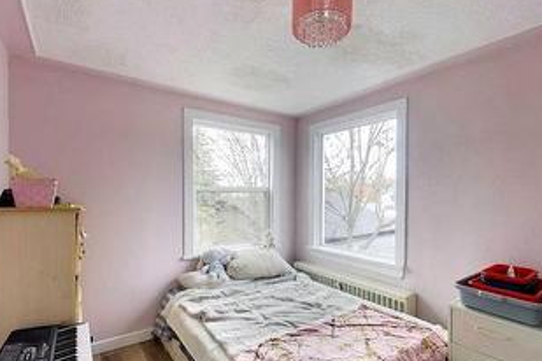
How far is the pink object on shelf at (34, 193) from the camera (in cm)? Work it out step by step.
Endpoints: (11, 188), (57, 188)
Real size ~ 21.1 cm
Size in pixels = 57 - 11 = 46 px
Focal length ~ 300 px
Distance from the camera = focal length * real size / size in pixels = 300 * 21.1 / 46 = 137.6 cm
